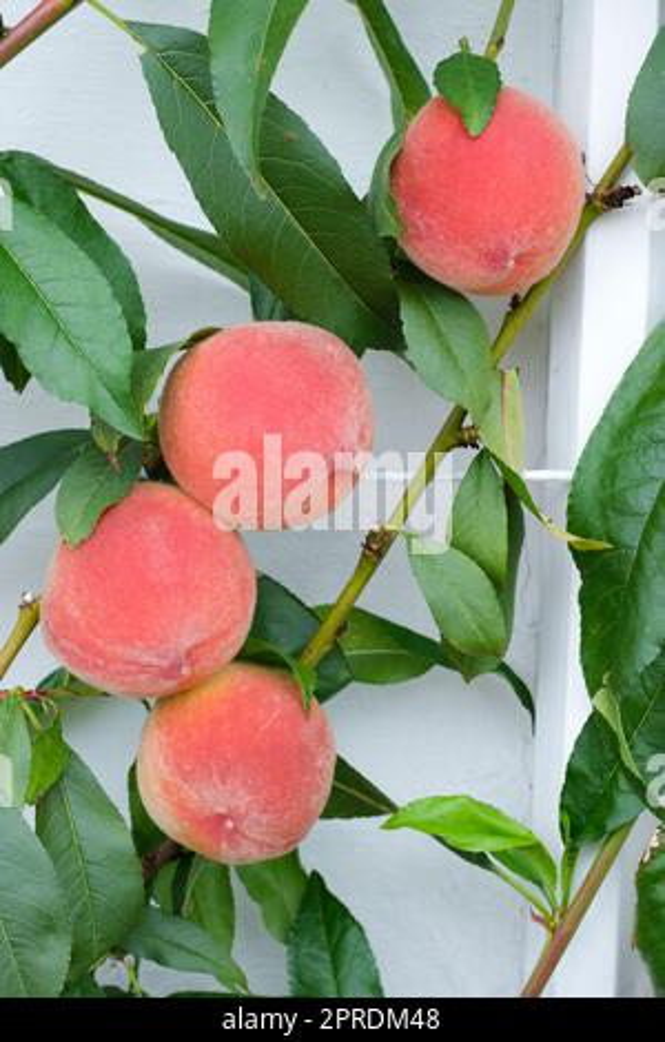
**I'm curious how wide the peach fruit at (149, 597) is. Reply in plain English.**
Width-wise, the peach fruit at (149, 597) comes in at 2.7 inches.

**For this image, determine the depth of the green leaf at (291, 207). Reply in plain English.**
Measured from the camera, the green leaf at (291, 207) is 31.2 inches away.

**What is the true 3D distance from the green leaf at (291, 207) to the peach fruit at (149, 597)? Reply in plain English.**
Going straight from the green leaf at (291, 207) to the peach fruit at (149, 597) covers 5.5 inches.

**Tell me the width of the green leaf at (291, 207) in the real world. Reply in plain English.**
The physical width of the green leaf at (291, 207) comes out to 1.7 inches.

**Need to know how long the green leaf at (291, 207) is before moving on. Reply in plain English.**
Judging from the image, the green leaf at (291, 207) is about 5.4 inches long.

